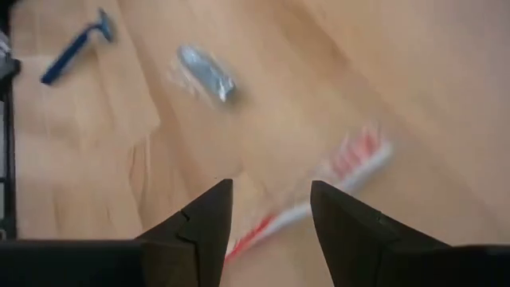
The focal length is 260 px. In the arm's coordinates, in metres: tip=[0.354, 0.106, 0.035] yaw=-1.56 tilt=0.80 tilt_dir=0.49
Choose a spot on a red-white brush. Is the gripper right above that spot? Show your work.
Red-white brush: pixel (362, 155)
Spot straight below the gripper: (305, 201)
Gap right in the picture ~ 0.033 m
Gap up in the picture ~ 0.024 m
Picture right, in the arm's axes = (cos(yaw), sin(yaw)) = (cos(-1.56), sin(-1.56)) = (0.011, -1.000)
Picture up, in the arm's axes = (-sin(yaw), cos(yaw)) = (1.000, 0.011)
Move = gap right * picture right + gap up * picture up = 0.033 * (0.011, -1.000) + 0.024 * (1.000, 0.011) = (0.024, -0.033) m
New position = tip + move = (0.354, 0.106) + (0.024, -0.033) = (0.378, 0.073) m
Distance to move = sqrt(0.024**2 + (-0.033)**2) = 0.041 m
Lined up (within 0.02 m)? 0.041 >= 0.02, so no
